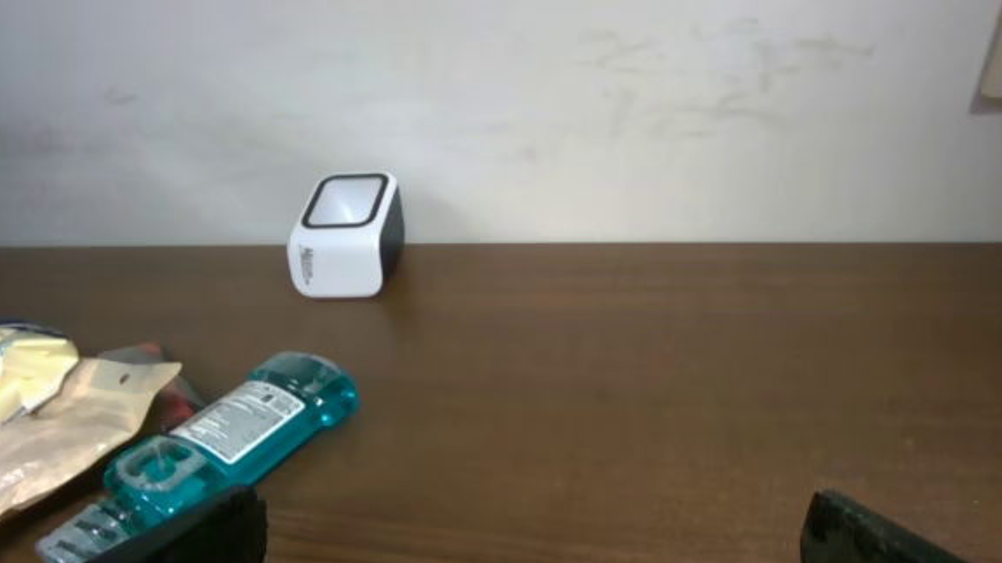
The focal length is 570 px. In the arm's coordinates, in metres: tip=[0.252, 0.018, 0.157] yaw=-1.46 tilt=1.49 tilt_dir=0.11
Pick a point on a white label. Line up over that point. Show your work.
White label: pixel (254, 409)
Spot straight below the gripper: below the picture
Error right in the picture ≈ -0.178 m
Error up in the picture ≈ 0.204 m
Picture right, in the arm's axes = (cos(yaw), sin(yaw)) = (cos(-1.46), sin(-1.46)) = (0.111, -0.994)
Picture up, in the arm's axes = (-sin(yaw), cos(yaw)) = (0.994, 0.111)
Move = error right × picture right + error up × picture up = -0.178 × (0.111, -0.994) + 0.204 × (0.994, 0.111) = (0.183, 0.200) m
Target = tip + move = (0.252, 0.018) + (0.183, 0.200) = (0.435, 0.218) m
Distance to move = √(0.183² + 0.200²) = 0.271 m
Lined up already (within 0.02 m)? 0.271 ≥ 0.02, so no
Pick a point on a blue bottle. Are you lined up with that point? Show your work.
Blue bottle: pixel (298, 393)
Spot straight below the gripper: below the picture
Error right in the picture ≈ -0.157 m
Error up in the picture ≈ 0.221 m
Picture right, in the arm's axes = (cos(yaw), sin(yaw)) = (cos(-1.46), sin(-1.46)) = (0.111, -0.994)
Picture up, in the arm's axes = (-sin(yaw), cos(yaw)) = (0.994, 0.111)
Move = error right × picture right + error up × picture up = -0.157 × (0.111, -0.994) + 0.221 × (0.994, 0.111) = (0.202, 0.181) m
Target = tip + move = (0.252, 0.018) + (0.202, 0.181) = (0.454, 0.199) m
Distance to move = √(0.202² + 0.181²) = 0.271 m
Lined up (within 0.02 m)? 0.271 ≥ 0.02, so no
